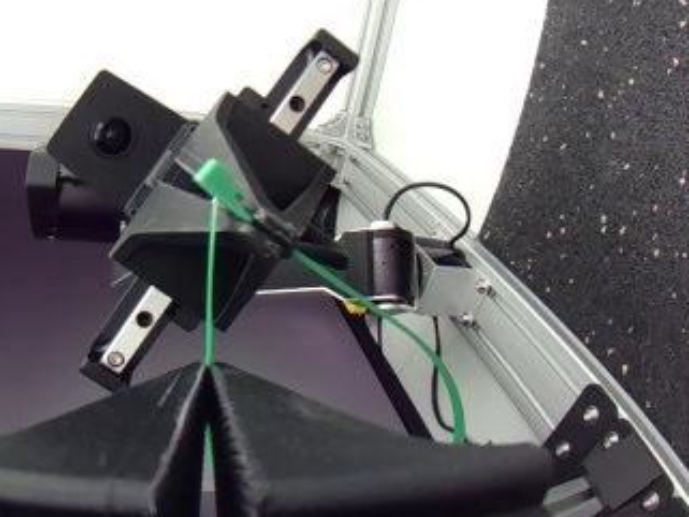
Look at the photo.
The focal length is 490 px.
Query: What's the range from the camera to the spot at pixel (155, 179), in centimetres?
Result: Looks like 17.9 centimetres.
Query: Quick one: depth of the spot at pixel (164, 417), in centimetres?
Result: It's 6.5 centimetres away.
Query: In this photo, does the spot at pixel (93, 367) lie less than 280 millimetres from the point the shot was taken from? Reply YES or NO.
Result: YES
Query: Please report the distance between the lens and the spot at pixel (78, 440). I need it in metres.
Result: Its depth is about 0.047 metres.
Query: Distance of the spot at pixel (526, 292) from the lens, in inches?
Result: Somewhere near 17.8 inches.
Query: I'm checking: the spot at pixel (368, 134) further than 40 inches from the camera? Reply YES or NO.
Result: NO
